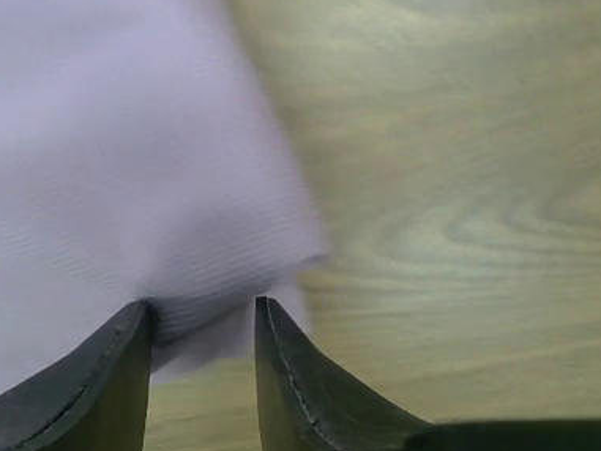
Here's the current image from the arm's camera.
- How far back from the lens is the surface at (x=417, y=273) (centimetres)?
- 19.0 centimetres
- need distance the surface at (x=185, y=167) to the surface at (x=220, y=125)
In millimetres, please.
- 14 millimetres
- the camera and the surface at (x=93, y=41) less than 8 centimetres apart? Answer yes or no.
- no
